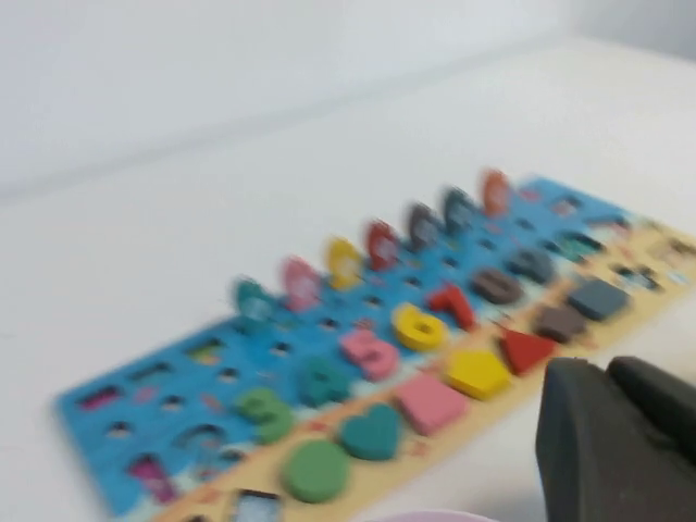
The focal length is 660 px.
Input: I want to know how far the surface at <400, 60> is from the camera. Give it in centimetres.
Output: 87.7 cm
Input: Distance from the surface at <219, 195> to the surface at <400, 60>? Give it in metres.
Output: 0.357 m
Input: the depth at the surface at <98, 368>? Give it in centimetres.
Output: 44.6 cm
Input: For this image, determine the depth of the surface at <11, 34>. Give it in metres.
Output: 0.611 m
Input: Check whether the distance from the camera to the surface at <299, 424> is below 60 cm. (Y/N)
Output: Y
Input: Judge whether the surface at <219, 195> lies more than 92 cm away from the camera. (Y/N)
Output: N
